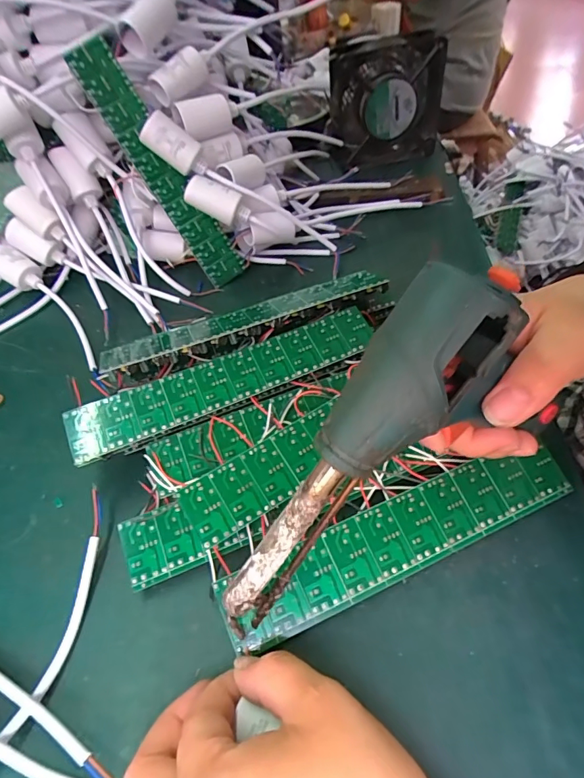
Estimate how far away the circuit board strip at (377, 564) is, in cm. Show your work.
Edges: (226, 627), (552, 456)
Physical size ~ 19.7 cm
Size in the image = sqrt((552 - 226)**2 + (627 - 456)**2) = 368 px
Focal length ~ 450 px
Distance = focal length * physical size / size in the image = 450 * 19.7 / 368 = 24.1 cm
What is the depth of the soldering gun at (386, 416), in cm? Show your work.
Edges: (456, 266), (241, 638)
Physical size ~ 17.2 cm
Size in the image = sqrt((456 - 241)**2 + (638 - 266)**2) = 430 px
Distance = focal length * physical size / size in the image = 450 * 17.2 / 430 = 18.0 cm
